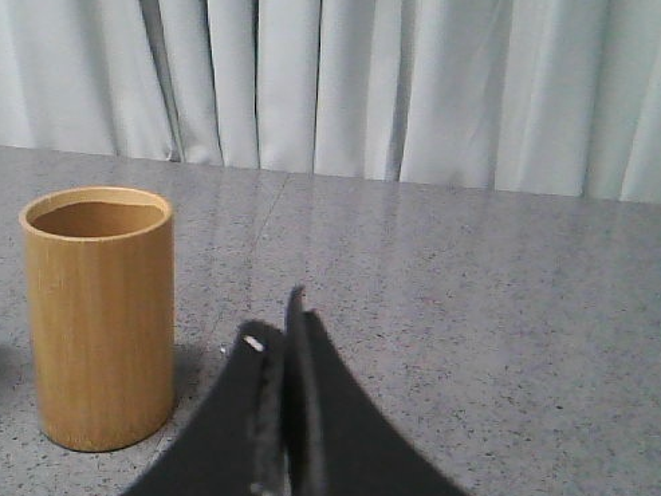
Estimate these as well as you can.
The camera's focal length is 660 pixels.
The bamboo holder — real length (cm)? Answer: 15.1
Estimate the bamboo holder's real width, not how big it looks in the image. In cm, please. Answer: 7.6
